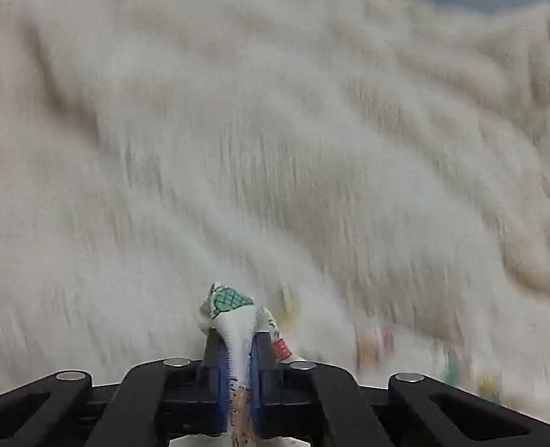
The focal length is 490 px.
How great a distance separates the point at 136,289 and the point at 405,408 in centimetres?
14.8

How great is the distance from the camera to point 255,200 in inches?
10.65

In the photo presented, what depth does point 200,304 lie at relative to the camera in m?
0.205

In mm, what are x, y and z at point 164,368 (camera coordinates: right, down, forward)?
(-23, 31, 98)

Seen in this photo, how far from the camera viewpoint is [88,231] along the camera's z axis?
228mm

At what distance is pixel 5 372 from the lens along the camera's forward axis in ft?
0.515

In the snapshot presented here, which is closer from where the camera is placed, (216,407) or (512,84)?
(216,407)

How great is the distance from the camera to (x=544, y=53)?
1.666 ft

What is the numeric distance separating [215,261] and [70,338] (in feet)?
0.263

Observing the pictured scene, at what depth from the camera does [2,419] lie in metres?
0.073

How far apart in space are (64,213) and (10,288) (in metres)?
0.059

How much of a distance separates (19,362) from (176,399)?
10.6 cm

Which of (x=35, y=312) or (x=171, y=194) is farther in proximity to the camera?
(x=171, y=194)

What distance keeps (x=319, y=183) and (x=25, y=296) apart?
0.566 feet

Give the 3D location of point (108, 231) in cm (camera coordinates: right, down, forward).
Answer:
(-8.2, 0.4, 23.2)

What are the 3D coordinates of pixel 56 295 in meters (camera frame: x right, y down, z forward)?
(-0.093, 0.031, 0.192)

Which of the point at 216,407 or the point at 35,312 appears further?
the point at 35,312

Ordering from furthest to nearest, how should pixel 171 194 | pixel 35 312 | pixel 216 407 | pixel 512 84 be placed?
pixel 512 84
pixel 171 194
pixel 35 312
pixel 216 407

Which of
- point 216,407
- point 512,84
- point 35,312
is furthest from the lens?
point 512,84

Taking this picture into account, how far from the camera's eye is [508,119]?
48.7 centimetres

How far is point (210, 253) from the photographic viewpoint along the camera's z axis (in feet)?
0.768

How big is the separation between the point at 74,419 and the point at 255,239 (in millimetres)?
174

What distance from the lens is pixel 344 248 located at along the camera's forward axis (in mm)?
254
